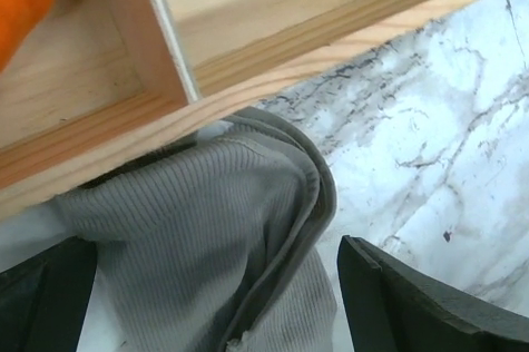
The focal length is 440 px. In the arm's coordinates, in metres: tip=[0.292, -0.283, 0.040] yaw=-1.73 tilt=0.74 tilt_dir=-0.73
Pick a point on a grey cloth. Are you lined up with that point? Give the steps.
Grey cloth: pixel (205, 232)
Going straight down, the gripper lands at: (203, 237)
Gap right in the image ≈ 0.001 m
Gap up in the image ≈ 0.001 m
Image right, in the arm's axes = (cos(yaw), sin(yaw)) = (cos(-1.73), sin(-1.73)) = (-0.159, -0.987)
Image up, in the arm's axes = (-sin(yaw), cos(yaw)) = (0.987, -0.159)
Move = gap right × image right + gap up × image up = 0.001 × (-0.159, -0.987) + 0.001 × (0.987, -0.159) = (0.001, -0.001) m
Target = tip + move = (0.292, -0.283) + (0.001, -0.001) = (0.293, -0.284) m
Length of the move = √(0.001² + (-0.001)²) = 0.001 m
Lined up (within 0.02 m)? 0.001 < 0.02, so yes
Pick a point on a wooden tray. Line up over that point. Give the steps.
Wooden tray: pixel (190, 19)
Going straight down, the gripper lands at: (203, 237)
Gap right in the image ≈ 0.000 m
Gap up in the image ≈ 0.074 m
Image right, in the arm's axes = (cos(yaw), sin(yaw)) = (cos(-1.73), sin(-1.73)) = (-0.159, -0.987)
Image up, in the arm's axes = (-sin(yaw), cos(yaw)) = (0.987, -0.159)
Move = gap right × image right + gap up × image up = 0.000 × (-0.159, -0.987) + 0.074 × (0.987, -0.159) = (0.073, -0.012) m
Target = tip + move = (0.292, -0.283) + (0.073, -0.012) = (0.365, -0.295) m
Length of the move = √(0.073² + (-0.012)²) = 0.074 m
Lined up before moving (within 0.02 m)? 0.074 ≥ 0.02, so no
